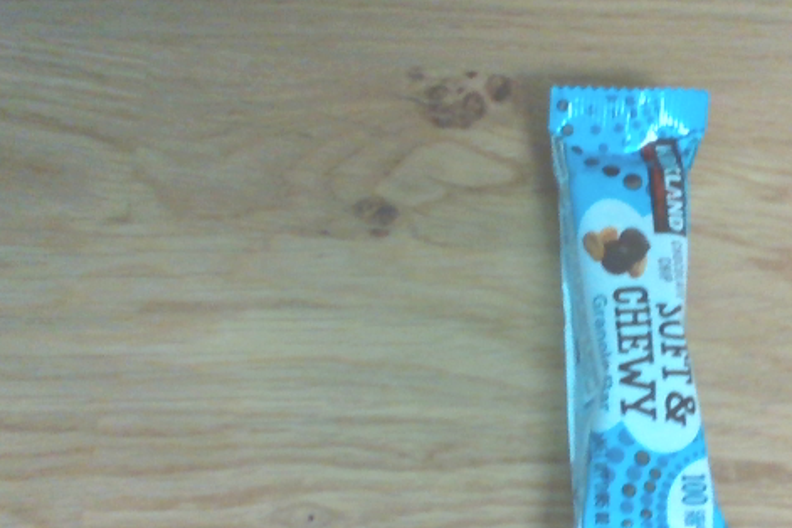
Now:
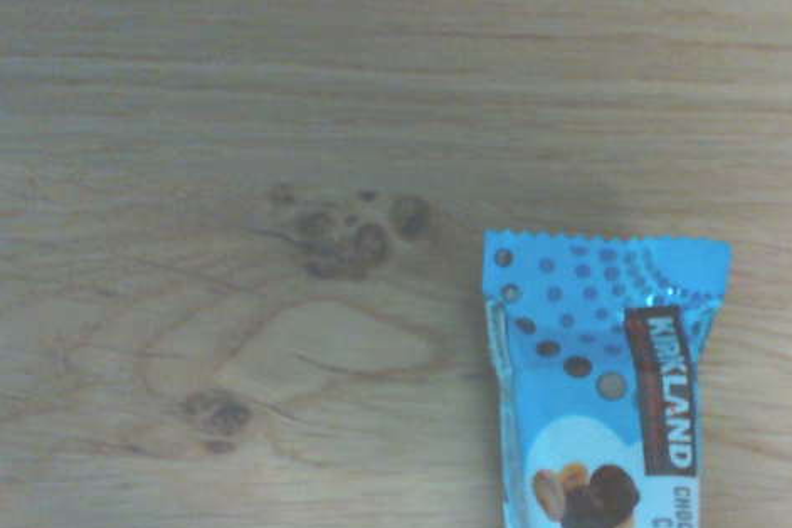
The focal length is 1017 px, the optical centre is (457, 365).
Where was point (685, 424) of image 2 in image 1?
[679, 204]
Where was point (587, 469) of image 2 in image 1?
[617, 231]
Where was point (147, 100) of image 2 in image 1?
[324, 12]
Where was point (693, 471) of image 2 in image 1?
[684, 233]
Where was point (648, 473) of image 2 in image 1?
[655, 232]
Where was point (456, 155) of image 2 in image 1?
[527, 49]
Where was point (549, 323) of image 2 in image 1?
[591, 149]
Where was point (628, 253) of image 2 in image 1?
[643, 99]
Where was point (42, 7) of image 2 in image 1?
out of view
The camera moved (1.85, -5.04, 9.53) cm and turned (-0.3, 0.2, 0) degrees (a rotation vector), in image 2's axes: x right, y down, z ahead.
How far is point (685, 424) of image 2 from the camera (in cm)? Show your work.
In image 1: (679, 204)
Lens distortion: small
Corrected for the turn = (679, 204) rotated by (0.3, -0.2, 0) degrees = (675, 199)
Shift in y = 199 − 424 = -225 px
Pixels from centre = 199 − 365 = -166 px
Depth = (focal length × move down − pixels from centre × move ahead) / shift = (1017 × (-5.04) − (-166) × 9.53) / (-225) = (-5125.68 − (-1581.98)) / (-225) = -3543.7 / (-225) = 15.7 cm
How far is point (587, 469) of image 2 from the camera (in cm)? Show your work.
In image 1: (617, 231)
Lens distortion: small
Corrected for the turn = (617, 231) rotated by (0.3, -0.2, 0) degrees = (613, 226)
Shift in y = 226 − 469 = -243 px
Pixels from centre = 226 − 365 = -139 px
Depth = (focal length × move down − pixels from centre × move ahead) / shift = (1017 × (-5.04) − (-139) × 9.53) / (-243) = (-5125.68 − (-1324.67)) / (-243) = -3801.01 / (-243) = 15.6 cm
